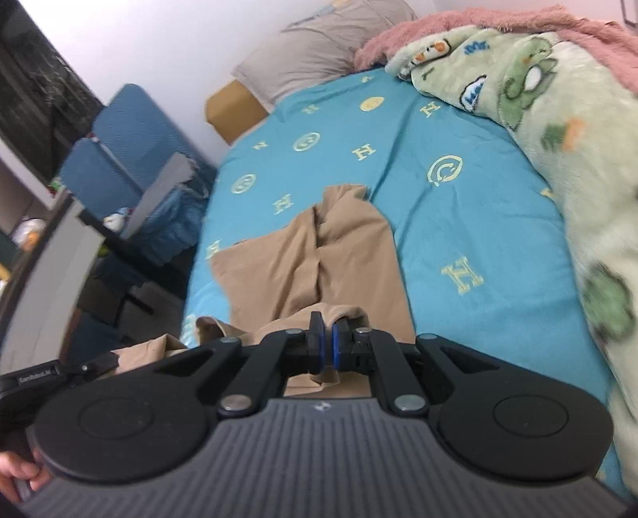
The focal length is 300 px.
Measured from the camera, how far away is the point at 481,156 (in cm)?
42.4

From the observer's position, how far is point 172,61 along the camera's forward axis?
0.972 m

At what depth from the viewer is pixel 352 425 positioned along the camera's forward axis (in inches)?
2.04

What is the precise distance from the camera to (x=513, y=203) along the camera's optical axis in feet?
1.147

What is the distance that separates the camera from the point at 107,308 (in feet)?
4.789

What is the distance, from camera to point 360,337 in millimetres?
98

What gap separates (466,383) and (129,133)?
155.2cm

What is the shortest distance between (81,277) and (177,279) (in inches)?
16.12

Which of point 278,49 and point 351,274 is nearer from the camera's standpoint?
point 351,274

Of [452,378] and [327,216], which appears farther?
[327,216]

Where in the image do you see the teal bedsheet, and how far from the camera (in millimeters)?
(458, 223), 389 millimeters

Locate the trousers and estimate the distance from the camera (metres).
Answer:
(330,255), 0.415 metres

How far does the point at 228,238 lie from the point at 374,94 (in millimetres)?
540

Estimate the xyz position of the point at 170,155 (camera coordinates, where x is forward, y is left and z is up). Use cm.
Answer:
(124.5, 74.4, 44.5)

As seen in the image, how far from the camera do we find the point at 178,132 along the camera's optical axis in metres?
1.215

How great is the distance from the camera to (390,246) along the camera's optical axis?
38.9cm

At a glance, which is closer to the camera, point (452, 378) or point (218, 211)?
point (452, 378)

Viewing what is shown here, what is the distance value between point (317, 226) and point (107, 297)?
5.580 feet

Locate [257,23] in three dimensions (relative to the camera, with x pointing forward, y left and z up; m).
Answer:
(0.920, 0.271, 0.903)
